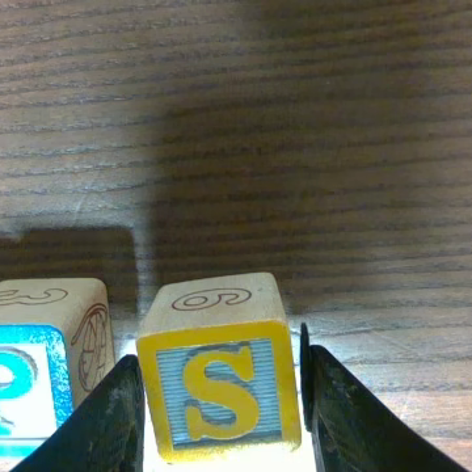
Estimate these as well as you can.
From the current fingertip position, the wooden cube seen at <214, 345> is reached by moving 0.0 cm to the right, 1.8 cm up and 0.6 cm back.
